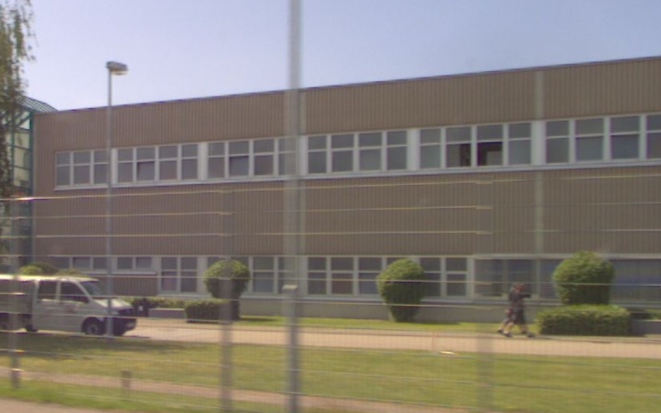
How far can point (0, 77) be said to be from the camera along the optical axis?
21.5m

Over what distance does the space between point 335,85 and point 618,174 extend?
12.1m

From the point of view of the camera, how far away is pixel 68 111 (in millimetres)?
43233

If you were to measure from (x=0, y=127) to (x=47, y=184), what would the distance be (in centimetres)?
2074

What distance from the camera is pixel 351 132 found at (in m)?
39.6

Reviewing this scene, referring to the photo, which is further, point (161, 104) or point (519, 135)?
point (161, 104)

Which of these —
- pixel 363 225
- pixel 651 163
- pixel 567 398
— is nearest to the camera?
pixel 567 398

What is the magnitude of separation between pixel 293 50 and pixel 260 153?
32.7m

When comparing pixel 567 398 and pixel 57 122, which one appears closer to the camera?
pixel 567 398

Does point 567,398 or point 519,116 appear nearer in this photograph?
point 567,398

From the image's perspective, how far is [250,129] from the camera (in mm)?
40750

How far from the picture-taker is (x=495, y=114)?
38195 millimetres

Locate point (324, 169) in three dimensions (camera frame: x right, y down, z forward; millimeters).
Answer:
(-397, -1651, 39847)

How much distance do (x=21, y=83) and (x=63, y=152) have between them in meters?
20.7

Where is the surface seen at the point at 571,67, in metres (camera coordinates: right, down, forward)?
(9.42, -5.37, 37.63)

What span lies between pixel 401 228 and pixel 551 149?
6689 millimetres

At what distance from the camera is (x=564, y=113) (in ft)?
123

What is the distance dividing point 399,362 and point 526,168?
21.9 metres

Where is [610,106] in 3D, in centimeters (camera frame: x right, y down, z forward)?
(1079, -376, 3720)

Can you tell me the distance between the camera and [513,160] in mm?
37945

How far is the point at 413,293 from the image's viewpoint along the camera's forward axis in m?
36.4

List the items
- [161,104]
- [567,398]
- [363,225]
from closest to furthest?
[567,398] < [363,225] < [161,104]

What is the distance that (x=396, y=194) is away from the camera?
38902 millimetres
